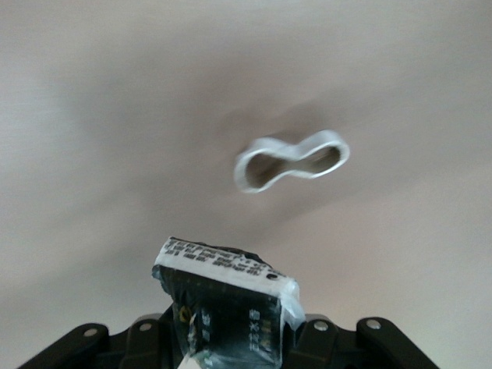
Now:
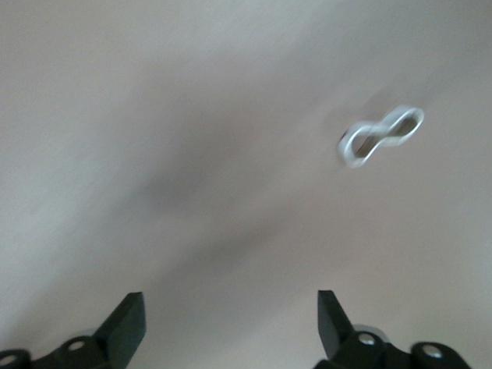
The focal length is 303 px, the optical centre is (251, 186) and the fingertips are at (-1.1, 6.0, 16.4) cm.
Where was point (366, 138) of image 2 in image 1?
[273, 161]
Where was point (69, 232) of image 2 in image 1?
out of view
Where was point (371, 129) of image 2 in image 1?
[278, 151]
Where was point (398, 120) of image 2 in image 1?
[317, 149]
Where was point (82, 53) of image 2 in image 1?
out of view
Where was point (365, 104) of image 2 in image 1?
[279, 115]
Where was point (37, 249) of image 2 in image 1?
out of view
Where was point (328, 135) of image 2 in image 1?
[225, 143]
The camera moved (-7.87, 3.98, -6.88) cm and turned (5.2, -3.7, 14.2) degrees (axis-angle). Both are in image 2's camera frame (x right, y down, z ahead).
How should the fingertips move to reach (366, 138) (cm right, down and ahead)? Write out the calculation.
Same point in image 1: (273, 161)
Lens distortion: small
Without the rotation = (273, 161) rotated by (-5.2, 3.7, -14.2) degrees = (289, 181)
Parallax in x = 289 - 366 = -77 px
Pixels from centre = 289 - 251 = 38 px
Depth = (focal length * move right - pixels from centre * move ahead) / parallax = (303 * (-7.87) - 38 * (-6.88)) / (-77) = (-2384.61 - (-261.44)) / (-77) = -2123.17 / (-77) = 27.6 cm
Right of the camera ~ 10.6 cm
Down from the camera ~ -4.4 cm
From the fingertips = (right, down, depth) - fingertips = (10.6, -4.4, 27.6) - (-1.1, 6.0, 16.4) = (11.7, -10.4, 11.2) cm
Would closing now pinch that exact spot? no
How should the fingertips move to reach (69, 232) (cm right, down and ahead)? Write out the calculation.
Same point in image 1: out of view, so can't triangulate
Estimated depth ~ 29.4 cm
Right of the camera ~ -17.9 cm
Down from the camera ~ 4.4 cm
From the fingertips = (right, down, depth) - fingertips = (-17.9, 4.4, 29.4) - (-1.1, 6.0, 16.4) = (-16.8, -1.6, 13.0) cm
Would closing now pinch that exact spot? no
